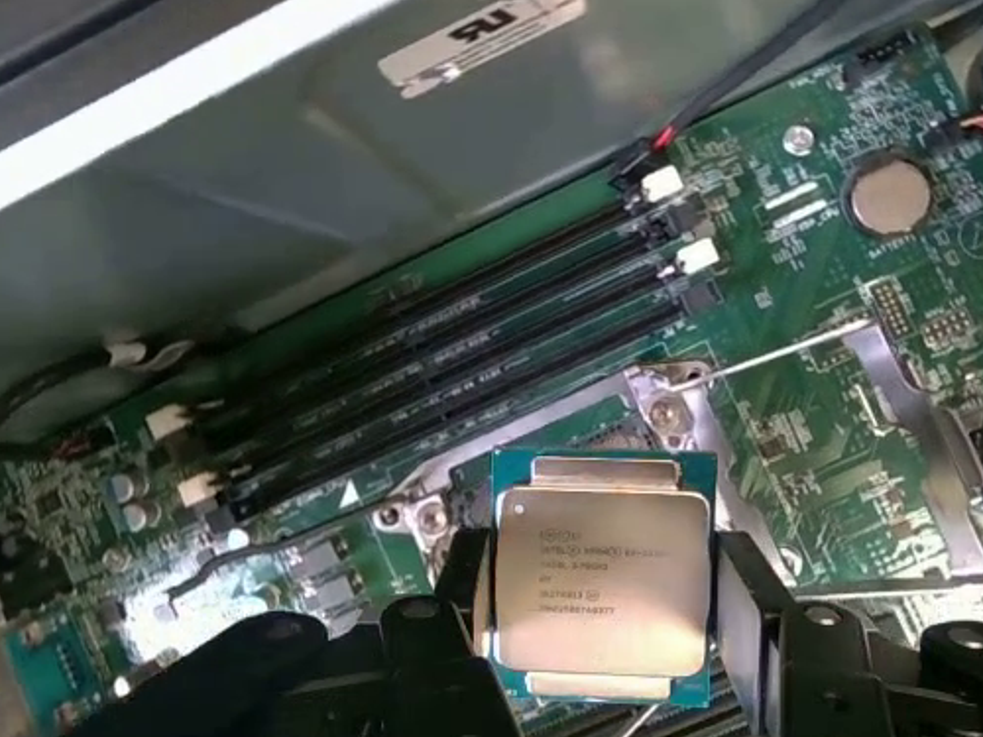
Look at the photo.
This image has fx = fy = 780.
* **the round coin battery span across (inches):** 0.9
* **distance between the green motherboard @ (840, 287) and the cpu @ (596, 565) (inches):** 4.5
* **the round coin battery camera distance (inches):** 8.1
